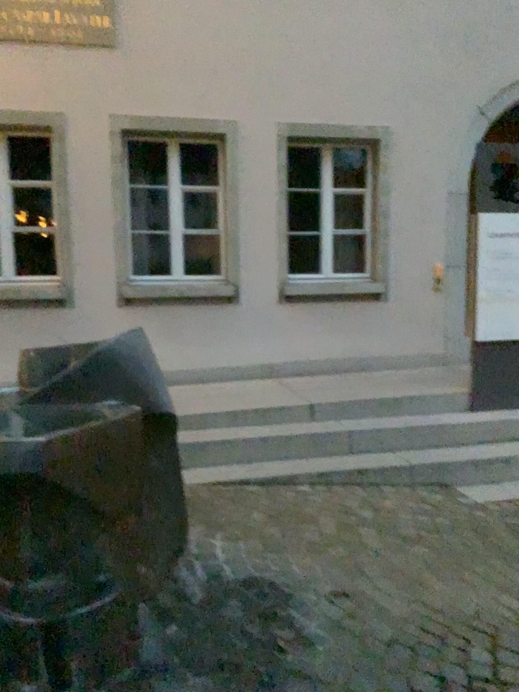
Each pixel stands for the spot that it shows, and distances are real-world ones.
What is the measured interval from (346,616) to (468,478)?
6.17 feet

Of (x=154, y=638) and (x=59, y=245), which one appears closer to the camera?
(x=154, y=638)

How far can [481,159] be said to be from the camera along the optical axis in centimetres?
440

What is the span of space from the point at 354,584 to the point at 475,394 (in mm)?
2428

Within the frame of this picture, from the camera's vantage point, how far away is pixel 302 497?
3357 millimetres

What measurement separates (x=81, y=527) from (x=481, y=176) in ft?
12.6

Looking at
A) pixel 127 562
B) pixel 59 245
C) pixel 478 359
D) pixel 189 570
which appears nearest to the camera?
pixel 127 562

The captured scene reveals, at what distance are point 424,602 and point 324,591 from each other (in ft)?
1.36

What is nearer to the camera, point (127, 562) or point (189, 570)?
point (127, 562)

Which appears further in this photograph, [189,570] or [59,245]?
[59,245]

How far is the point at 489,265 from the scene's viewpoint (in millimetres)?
4324

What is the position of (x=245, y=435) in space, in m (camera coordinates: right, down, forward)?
(-0.08, 0.65, 3.89)

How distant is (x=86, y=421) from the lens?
1.90 metres

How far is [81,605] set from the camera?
6.16 feet

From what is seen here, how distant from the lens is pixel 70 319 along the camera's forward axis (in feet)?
16.2

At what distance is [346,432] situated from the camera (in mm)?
4121

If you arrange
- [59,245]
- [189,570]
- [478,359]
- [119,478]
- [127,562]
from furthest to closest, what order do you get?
[59,245] > [478,359] > [189,570] > [127,562] > [119,478]

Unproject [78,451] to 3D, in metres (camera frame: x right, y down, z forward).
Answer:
(-0.54, 0.34, 1.72)

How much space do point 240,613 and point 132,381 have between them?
37.6 inches

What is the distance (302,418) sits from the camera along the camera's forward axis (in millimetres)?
4188

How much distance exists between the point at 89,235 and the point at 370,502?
127 inches

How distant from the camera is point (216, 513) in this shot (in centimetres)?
305

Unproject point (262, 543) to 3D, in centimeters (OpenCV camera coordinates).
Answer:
(2, 98, 277)
